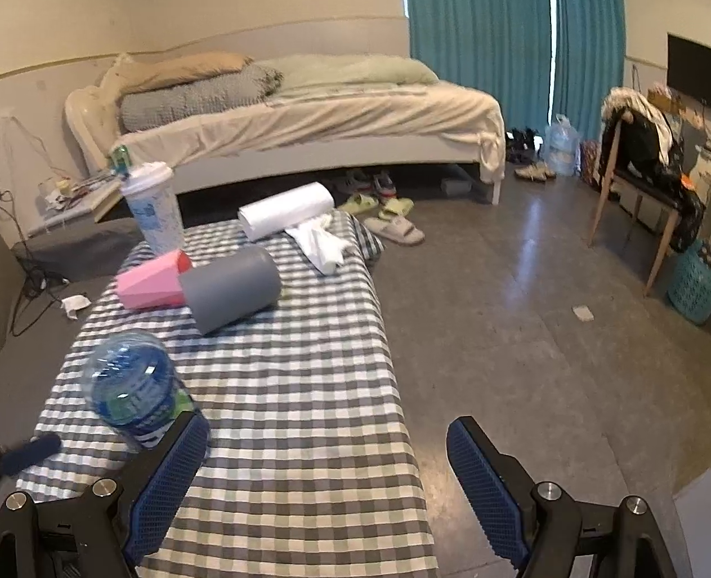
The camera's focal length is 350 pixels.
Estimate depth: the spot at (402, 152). Depth: 157 centimetres.
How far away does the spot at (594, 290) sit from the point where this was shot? About 119 centimetres.
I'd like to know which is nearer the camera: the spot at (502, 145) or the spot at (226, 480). The spot at (226, 480) is closer.
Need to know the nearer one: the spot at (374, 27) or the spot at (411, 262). The spot at (411, 262), it seems.
